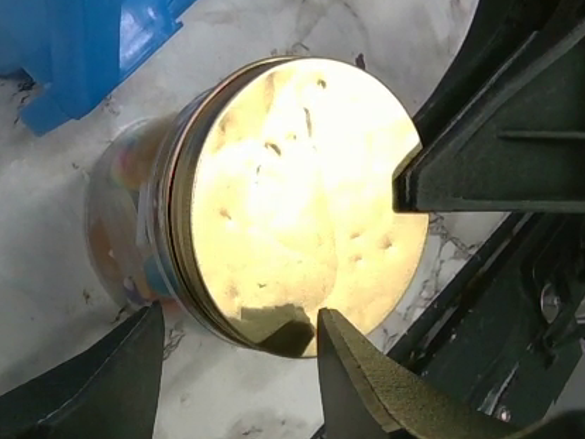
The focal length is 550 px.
What forward distance along the gripper's pointing direction separates the fingertips from the jar at [126, 230]?
2.7 centimetres
What forward distance along the gripper's pointing direction separates the fingertips from the bin at [76, 4]?
1.9 centimetres
What forward distance along the gripper's pointing direction separates the fingertips from the lid at [295, 195]?
A: 1.3 centimetres
B: 2.3 centimetres
C: 0.7 centimetres
D: 0.4 centimetres
B
In which lateral direction, left or right, does the lid at [295, 195] sit relative to the gripper?
A: right
B: left
A
Left or right of the claw is the jar at [126, 230]?
A: left
B: right
A
